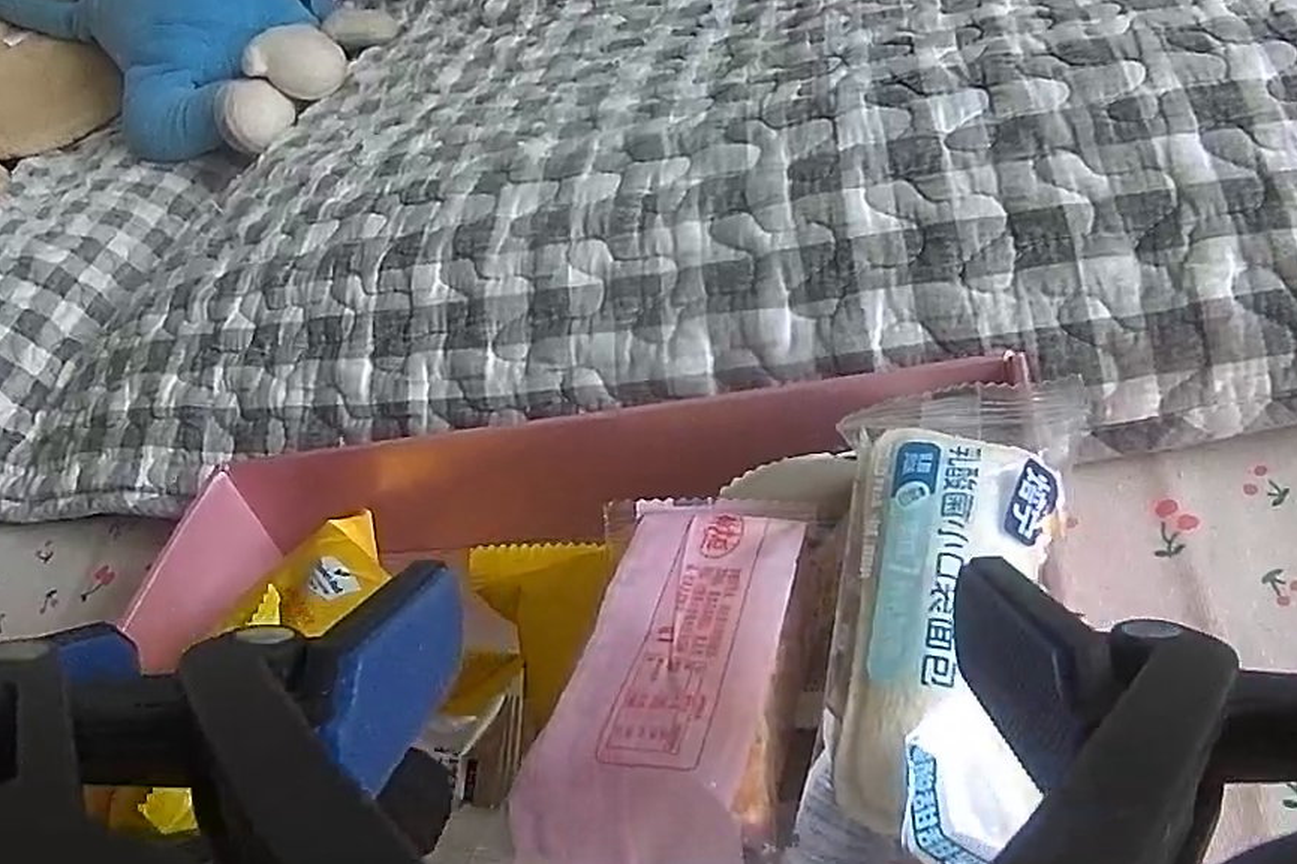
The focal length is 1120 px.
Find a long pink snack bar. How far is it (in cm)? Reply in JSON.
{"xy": [644, 779], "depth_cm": 16.1}
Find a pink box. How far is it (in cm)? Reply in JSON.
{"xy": [436, 494], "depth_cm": 31.7}
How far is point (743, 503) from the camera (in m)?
0.247
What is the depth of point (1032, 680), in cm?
10.5
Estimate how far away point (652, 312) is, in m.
0.336
